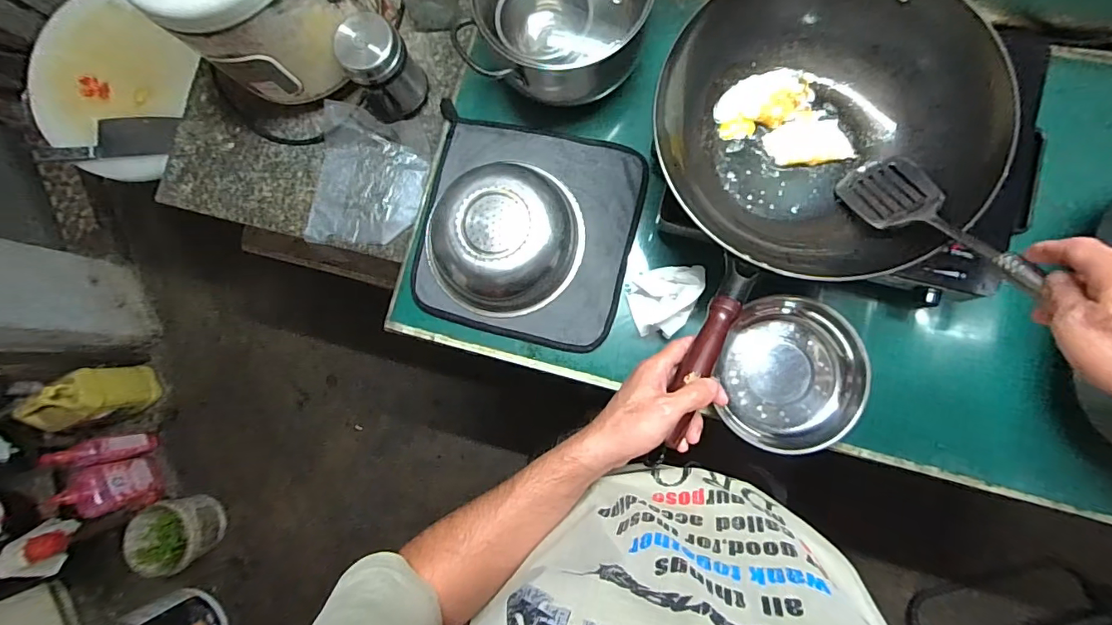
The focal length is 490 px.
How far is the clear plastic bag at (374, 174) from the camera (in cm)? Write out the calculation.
Edges: (363, 108), (341, 246)
Actual size: about 20.6 cm
Size in pixels = sqrt((363 - 341)^2 + (246 - 108)^2) = 140 px
Depth = focal length * actual size / size in pixels = 490 * 20.6 / 140 = 72.1 cm
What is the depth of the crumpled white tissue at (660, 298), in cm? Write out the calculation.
Edges: (625, 287), (706, 287)
Actual size: about 10.2 cm
Size in pixels = 706 - 625 = 81 px
Depth = focal length * actual size / size in pixels = 490 * 10.2 / 81 = 61.7 cm
